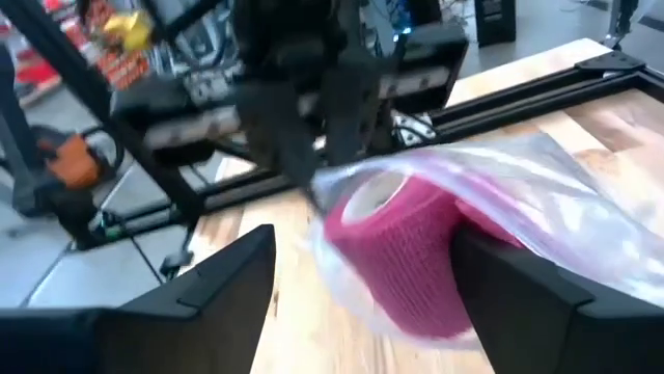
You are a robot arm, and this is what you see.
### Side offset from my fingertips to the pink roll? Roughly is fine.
right 8 mm

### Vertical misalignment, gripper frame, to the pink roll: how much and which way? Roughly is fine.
up 8 mm

